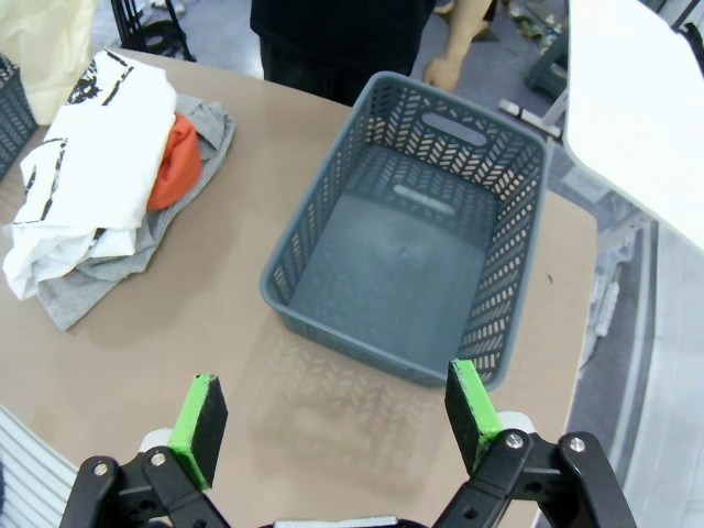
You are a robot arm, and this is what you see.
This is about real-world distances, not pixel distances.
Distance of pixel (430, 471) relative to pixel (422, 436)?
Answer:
4.2 centimeters
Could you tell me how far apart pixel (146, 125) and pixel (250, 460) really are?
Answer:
38.5 centimeters
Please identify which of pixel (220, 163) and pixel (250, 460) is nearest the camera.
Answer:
pixel (250, 460)
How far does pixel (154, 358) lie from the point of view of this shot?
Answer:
40.6 centimeters
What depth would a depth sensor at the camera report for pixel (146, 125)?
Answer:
38.9 centimeters
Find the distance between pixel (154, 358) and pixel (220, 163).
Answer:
25.8 centimeters
